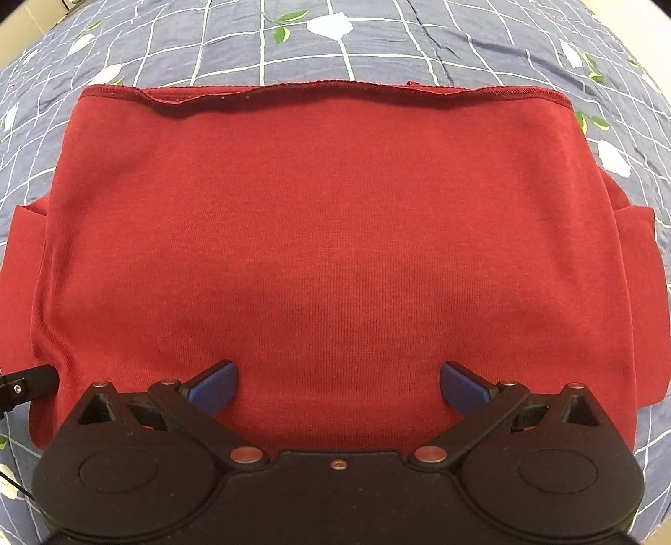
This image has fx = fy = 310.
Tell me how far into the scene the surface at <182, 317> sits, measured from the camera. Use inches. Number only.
6.1

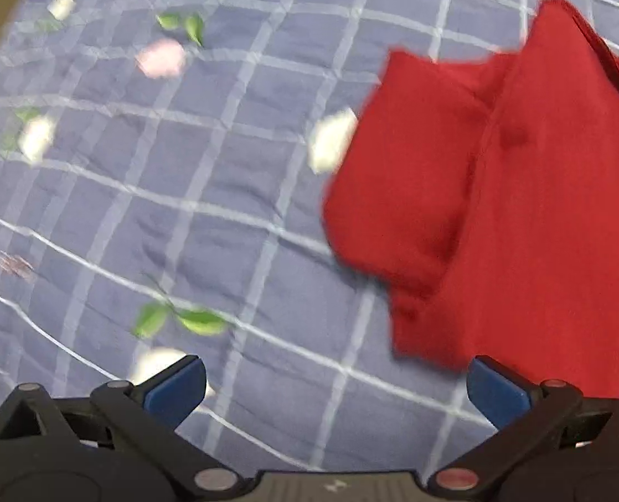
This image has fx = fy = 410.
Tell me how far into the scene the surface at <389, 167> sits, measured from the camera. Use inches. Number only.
9.1

